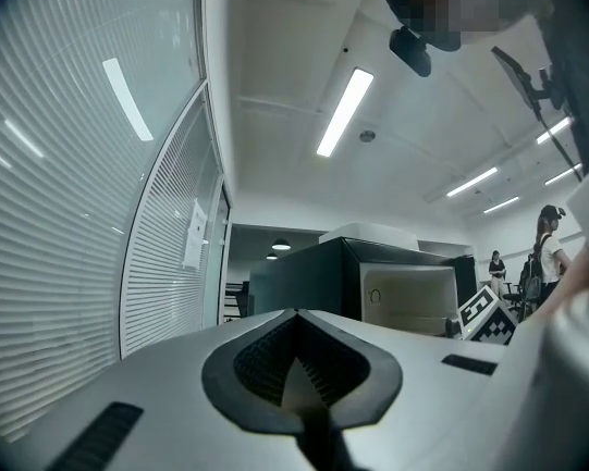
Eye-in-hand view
What's the depth to the surface at (326, 304)?
1: 0.14 meters 2: 0.09 meters
=> 1
Depth reading at the surface at (407, 215)?
1: 4.94 meters 2: 2.51 meters 3: 3.52 meters
=> 3
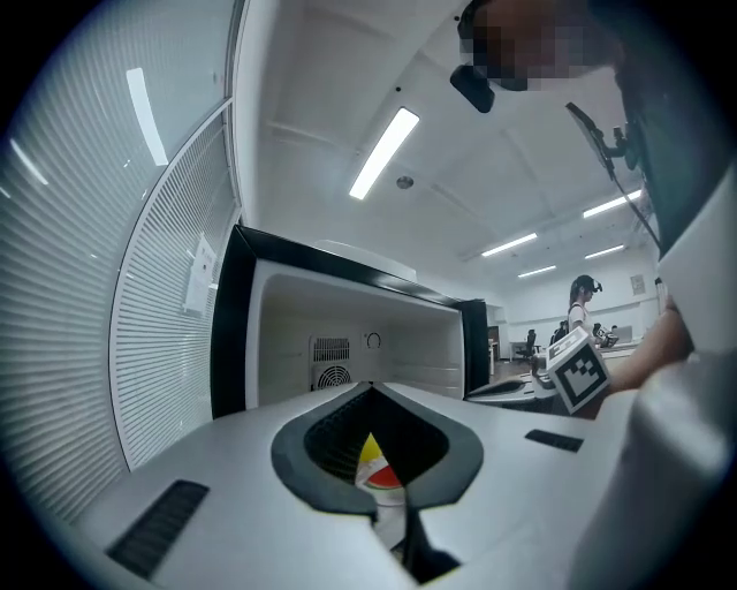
What's the depth to the surface at (387, 222)?
1: 3.24 meters 2: 4.64 meters
=> 1
Depth reading at the surface at (242, 295)?
1: 0.10 meters 2: 0.05 meters 3: 0.02 meters
=> 1
